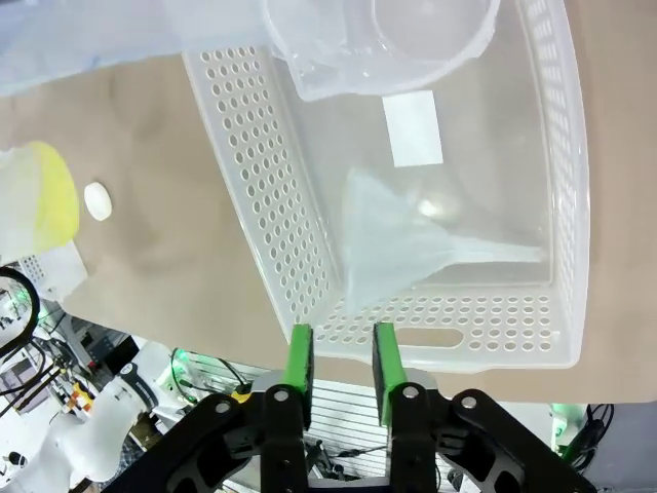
farther target (the white basket seen at (261, 195), point (543, 339))	white basket seen at (261, 195)
real distance the white basket seen at (261, 195) to point (343, 344) (millimetres)	125
point (257, 329) camera depth (millimetres)	428
distance point (397, 416) to point (319, 167) (millimetres)	229
point (103, 216)/point (397, 416) closer to camera	point (397, 416)
estimated depth of point (319, 167) (millimetres)	290
